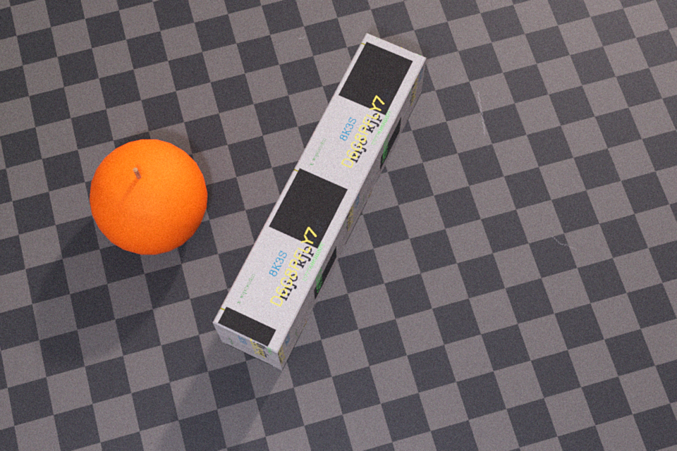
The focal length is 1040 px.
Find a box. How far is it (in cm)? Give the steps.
Position in the image: (321, 203)
Edges: (244, 351), (397, 46)
Apparent size = √((397 − 244)² + (351 − 46)²) = 341 px
Actual size ≈ 19.2 cm
Depth = focal length × actual size / apparent size = 1040 × 19.2 / 341 = 58.6 cm
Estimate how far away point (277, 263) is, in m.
0.55
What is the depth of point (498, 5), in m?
0.65
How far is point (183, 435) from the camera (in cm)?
56.6
